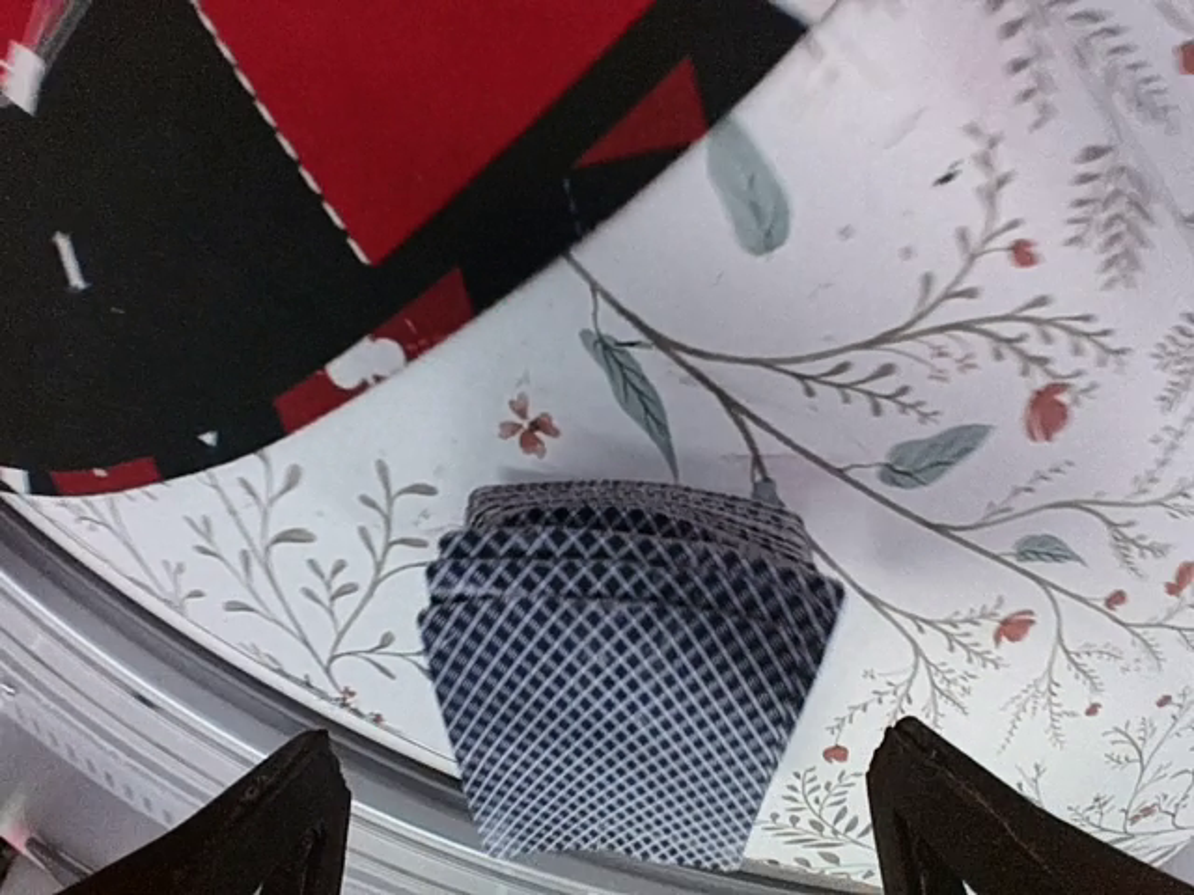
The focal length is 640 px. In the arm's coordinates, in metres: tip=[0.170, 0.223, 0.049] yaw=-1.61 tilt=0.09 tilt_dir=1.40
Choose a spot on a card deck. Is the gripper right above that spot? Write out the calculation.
Card deck: pixel (625, 672)
Spot straight below the gripper: (613, 724)
Gap right in the picture ≈ 0.003 m
Gap up in the picture ≈ 0.012 m
Picture right, in the arm's axes = (cos(yaw), sin(yaw)) = (cos(-1.61), sin(-1.61)) = (-0.039, -0.999)
Picture up, in the arm's axes = (-sin(yaw), cos(yaw)) = (0.999, -0.039)
Move = gap right × picture right + gap up × picture up = 0.003 × (-0.039, -0.999) + 0.012 × (0.999, -0.039) = (0.012, -0.003) m
Goal = tip + move = (0.170, 0.223) + (0.012, -0.003) = (0.182, 0.220) m
Length of the move = √(0.012² + (-0.003)²) = 0.012 m
Lined up (within 0.02 m)? 0.012 < 0.02, so yes
